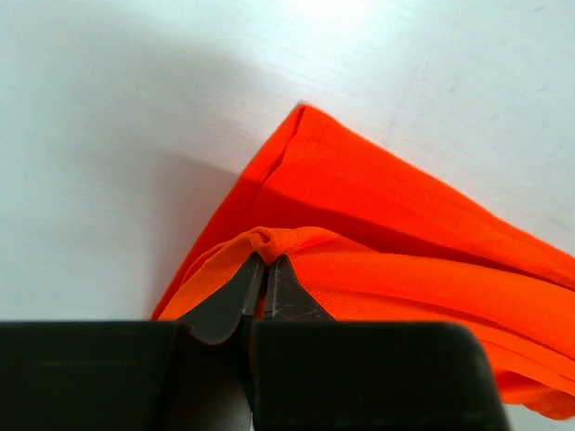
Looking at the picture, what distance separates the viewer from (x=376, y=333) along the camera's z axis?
0.110ft

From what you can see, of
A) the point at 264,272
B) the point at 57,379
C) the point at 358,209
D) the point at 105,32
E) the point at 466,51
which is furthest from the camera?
the point at 358,209

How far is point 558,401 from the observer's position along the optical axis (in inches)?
14.75

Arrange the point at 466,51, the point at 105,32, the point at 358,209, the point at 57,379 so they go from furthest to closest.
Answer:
the point at 358,209 → the point at 466,51 → the point at 105,32 → the point at 57,379

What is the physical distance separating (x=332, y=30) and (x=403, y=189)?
12.6 cm

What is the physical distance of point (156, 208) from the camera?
25.5 centimetres

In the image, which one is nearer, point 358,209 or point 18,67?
point 18,67

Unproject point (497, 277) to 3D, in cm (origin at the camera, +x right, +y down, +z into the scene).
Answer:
(17.9, 5.3, 31.1)

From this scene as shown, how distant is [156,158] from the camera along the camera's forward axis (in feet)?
0.78

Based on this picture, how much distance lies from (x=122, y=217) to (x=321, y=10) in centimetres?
18.7

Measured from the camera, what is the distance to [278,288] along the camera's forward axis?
0.10 meters

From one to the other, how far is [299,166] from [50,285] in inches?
8.25

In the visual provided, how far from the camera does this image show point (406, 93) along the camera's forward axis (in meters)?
0.24

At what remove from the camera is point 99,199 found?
0.24 meters

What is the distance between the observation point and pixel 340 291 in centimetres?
26.7

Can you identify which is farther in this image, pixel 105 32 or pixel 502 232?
pixel 502 232

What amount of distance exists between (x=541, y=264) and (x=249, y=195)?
272 millimetres

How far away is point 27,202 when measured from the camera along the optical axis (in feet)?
0.78

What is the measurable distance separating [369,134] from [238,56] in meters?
0.10

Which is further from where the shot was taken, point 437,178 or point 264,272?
point 437,178

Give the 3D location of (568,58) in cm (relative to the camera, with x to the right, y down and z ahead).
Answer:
(19.2, -10.7, 25.1)

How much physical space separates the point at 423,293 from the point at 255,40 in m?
0.22

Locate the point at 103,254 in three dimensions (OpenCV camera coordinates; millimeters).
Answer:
(-137, 29, 267)
